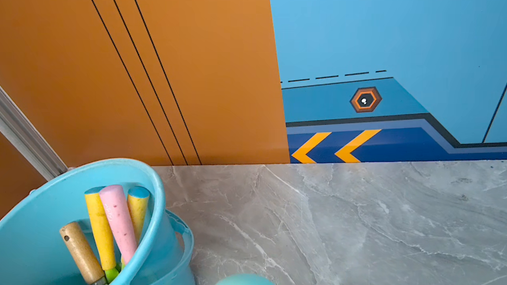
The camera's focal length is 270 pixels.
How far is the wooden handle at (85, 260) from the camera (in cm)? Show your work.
Actual size ≈ 7.7 cm
Edges: (66, 224), (96, 280)
Size in the image = √((96 − 66)² + (280 − 224)²) = 64 px
Distance = focal length × actual size ÷ size in the image = 270 × 7.7 ÷ 64 = 32.5 cm
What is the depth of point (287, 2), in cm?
37.2
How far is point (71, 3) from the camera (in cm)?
42.8
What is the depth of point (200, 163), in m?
0.614
